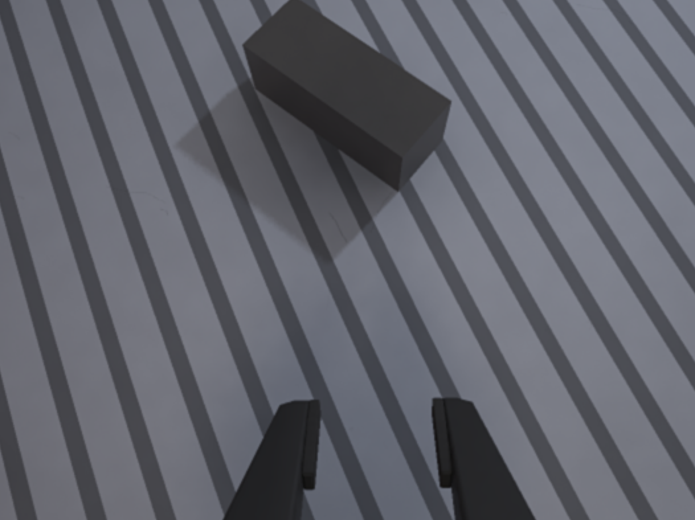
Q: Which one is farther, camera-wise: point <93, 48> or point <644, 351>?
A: Comparing point <644, 351> and point <93, 48>, the more distant object is point <93, 48>.
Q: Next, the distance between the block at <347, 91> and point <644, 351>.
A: The distance from the block at <347, 91> to point <644, 351> is 8.1 inches.
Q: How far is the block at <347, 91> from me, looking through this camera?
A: The estimated depth of the block at <347, 91> from the camera is 12.6 inches.
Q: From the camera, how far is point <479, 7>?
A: Point <479, 7> is at a depth of 15.2 inches.
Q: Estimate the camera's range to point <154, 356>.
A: From the lens, point <154, 356> is about 12.7 inches away.
